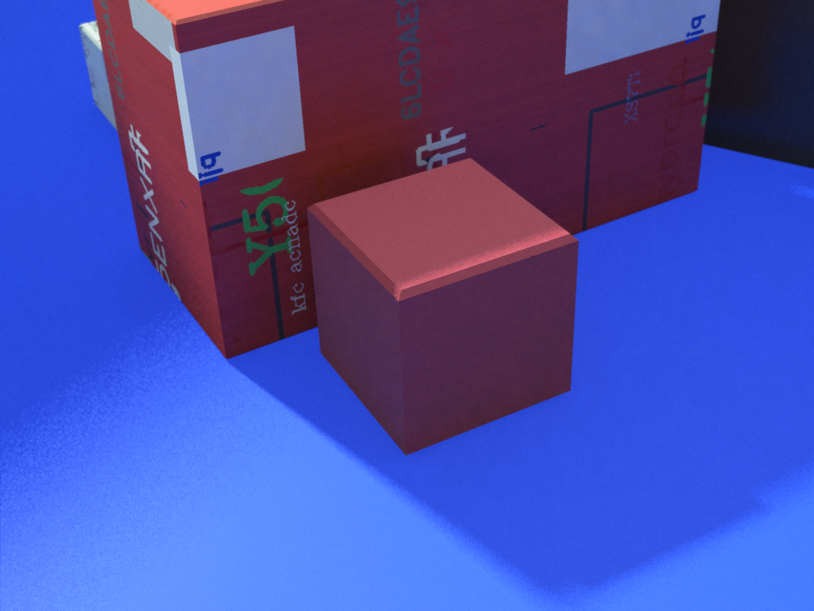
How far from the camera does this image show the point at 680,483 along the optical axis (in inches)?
10.37

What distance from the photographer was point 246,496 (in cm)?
26.5

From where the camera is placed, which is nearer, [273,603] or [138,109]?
[273,603]

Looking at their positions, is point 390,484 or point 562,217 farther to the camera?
point 562,217

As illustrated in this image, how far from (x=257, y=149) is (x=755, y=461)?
0.135 metres

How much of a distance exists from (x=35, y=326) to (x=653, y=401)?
0.165 m

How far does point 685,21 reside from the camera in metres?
0.332

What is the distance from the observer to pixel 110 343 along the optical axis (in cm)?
31.5

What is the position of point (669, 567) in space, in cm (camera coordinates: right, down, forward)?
(5.4, 5.4, 24.3)

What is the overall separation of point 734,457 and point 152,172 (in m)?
0.163

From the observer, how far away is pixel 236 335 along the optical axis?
0.996ft

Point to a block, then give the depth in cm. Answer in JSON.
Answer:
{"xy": [443, 301], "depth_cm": 25.4}

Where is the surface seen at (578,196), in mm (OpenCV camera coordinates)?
(50, -32, 343)

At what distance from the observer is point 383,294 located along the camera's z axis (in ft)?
0.833

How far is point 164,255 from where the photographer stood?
0.328 metres

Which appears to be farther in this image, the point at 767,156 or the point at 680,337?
the point at 767,156

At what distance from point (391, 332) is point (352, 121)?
0.202 feet

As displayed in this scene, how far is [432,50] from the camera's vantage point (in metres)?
0.292
